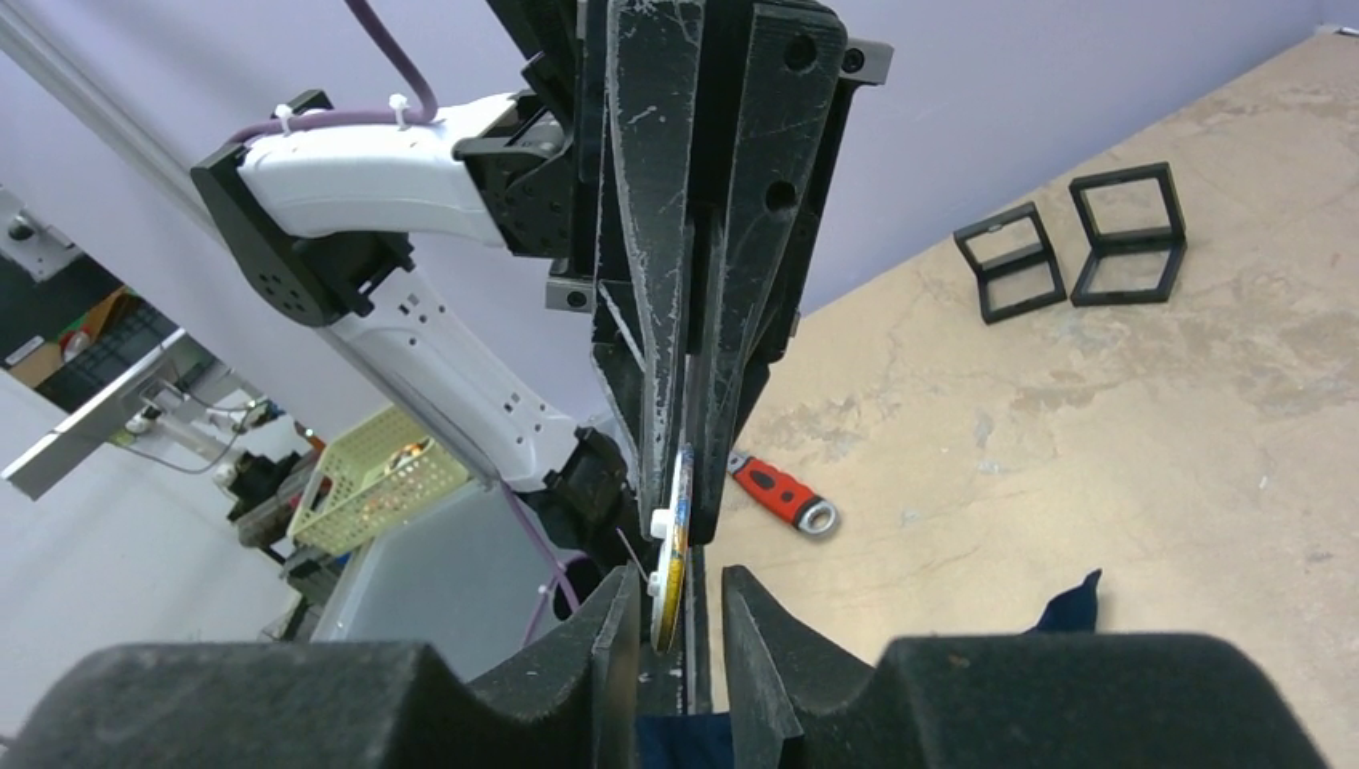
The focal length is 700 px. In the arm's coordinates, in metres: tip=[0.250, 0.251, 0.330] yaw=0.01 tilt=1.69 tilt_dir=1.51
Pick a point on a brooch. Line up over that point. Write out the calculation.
Brooch: at (675, 545)
Going straight down, the gripper lands at: (681, 564)
Error right in the image ≈ 0.007 m
Error up in the image ≈ -0.009 m (as if seen from straight overhead; perspective puts the point's pixel above the landing spot)
Image right, in the arm's axes = (cos(yaw), sin(yaw)) = (cos(0.01), sin(0.01)) = (1.000, 0.010)
Image up, in the arm's axes = (-sin(yaw), cos(yaw)) = (-0.010, 1.000)
Move = error right × image right + error up × image up = 0.007 × (1.000, 0.010) + (-0.009) × (-0.010, 1.000) = (0.007, -0.009) m
New position = tip + move = (0.250, 0.251) + (0.007, -0.009) = (0.257, 0.242) m
Distance to move = √(0.007² + (-0.009)²) = 0.011 m
Lined up already (within 0.02 m)? 0.011 < 0.02, so yes
